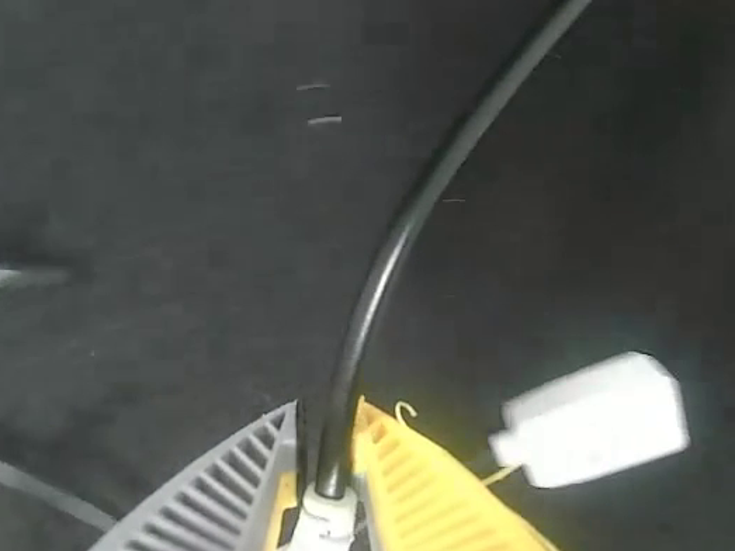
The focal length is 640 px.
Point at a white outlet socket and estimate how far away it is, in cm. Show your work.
Location: (596, 419)
Edges: (494, 454), (681, 393)
Apparent size = sqrt((681 - 494)**2 + (454 - 393)**2) = 197 px
True size ~ 6.6 cm
Depth = focal length * true size / apparent size = 640 * 6.6 / 197 = 21.4 cm
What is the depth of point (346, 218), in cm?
19.2
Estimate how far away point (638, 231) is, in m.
0.197
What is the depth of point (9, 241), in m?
0.189
